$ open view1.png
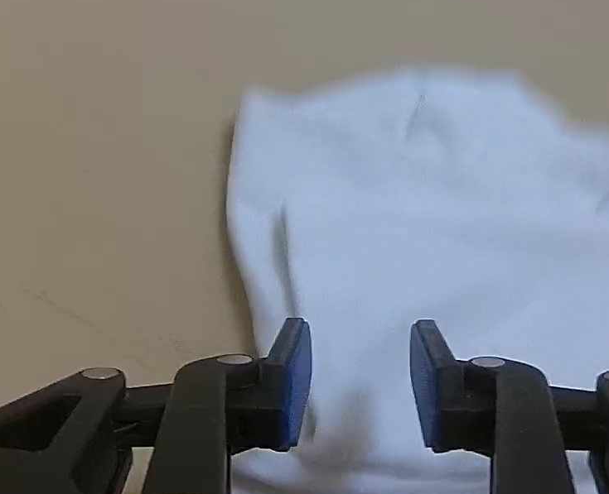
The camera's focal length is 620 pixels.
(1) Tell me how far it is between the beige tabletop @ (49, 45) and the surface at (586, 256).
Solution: 27.8 cm
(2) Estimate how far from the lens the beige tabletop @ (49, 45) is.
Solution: 27.5 cm
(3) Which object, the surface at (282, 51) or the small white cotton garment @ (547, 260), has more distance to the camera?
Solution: the surface at (282, 51)
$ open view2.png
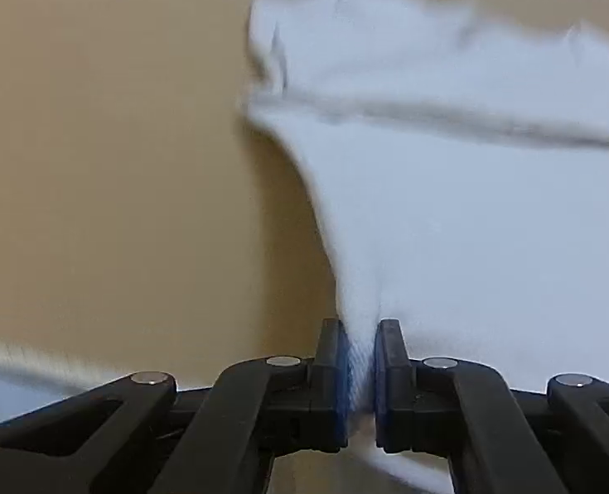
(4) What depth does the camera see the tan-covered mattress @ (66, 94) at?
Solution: 44.4 cm
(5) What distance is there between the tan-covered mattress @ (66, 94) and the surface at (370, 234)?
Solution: 26.0 cm
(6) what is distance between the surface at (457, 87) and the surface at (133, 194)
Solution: 28.7 cm
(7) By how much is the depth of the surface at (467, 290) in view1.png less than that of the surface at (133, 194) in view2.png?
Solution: 15.2 cm
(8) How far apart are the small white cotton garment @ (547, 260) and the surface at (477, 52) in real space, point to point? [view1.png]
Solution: 16.6 cm
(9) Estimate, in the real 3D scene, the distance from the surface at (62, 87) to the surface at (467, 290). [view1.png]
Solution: 20.2 cm
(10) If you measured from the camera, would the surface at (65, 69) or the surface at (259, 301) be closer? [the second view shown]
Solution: the surface at (259, 301)
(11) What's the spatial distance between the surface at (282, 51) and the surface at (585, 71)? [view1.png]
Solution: 22.3 cm
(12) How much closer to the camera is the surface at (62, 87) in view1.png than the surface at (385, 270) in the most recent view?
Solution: 9.8 cm
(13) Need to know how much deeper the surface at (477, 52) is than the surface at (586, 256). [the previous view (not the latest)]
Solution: 9.8 cm
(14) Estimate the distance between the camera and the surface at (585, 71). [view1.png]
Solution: 38.8 cm
